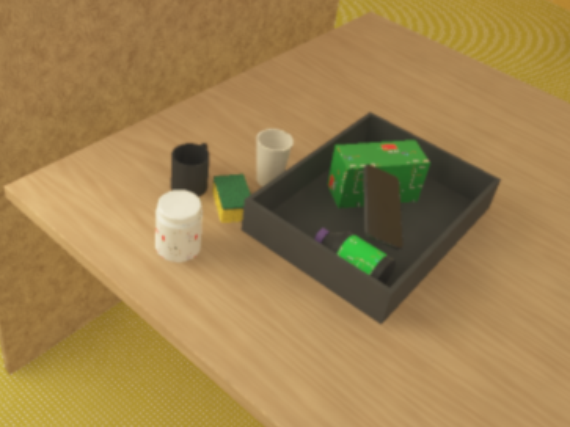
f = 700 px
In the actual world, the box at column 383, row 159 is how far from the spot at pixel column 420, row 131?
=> Looks like 0.30 m.
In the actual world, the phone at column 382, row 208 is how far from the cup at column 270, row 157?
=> Looks like 0.23 m.
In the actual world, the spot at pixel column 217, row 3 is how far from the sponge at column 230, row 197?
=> Looks like 0.60 m.
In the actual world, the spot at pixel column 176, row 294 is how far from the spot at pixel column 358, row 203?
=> Looks like 0.40 m.
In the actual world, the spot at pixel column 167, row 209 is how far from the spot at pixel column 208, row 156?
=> Looks like 0.20 m.
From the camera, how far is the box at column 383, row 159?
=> It's roughly 1.29 m from the lens.
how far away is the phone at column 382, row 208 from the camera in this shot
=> 1.22 m or so.
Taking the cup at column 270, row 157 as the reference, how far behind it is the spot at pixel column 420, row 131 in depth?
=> Depth difference is 0.27 m.
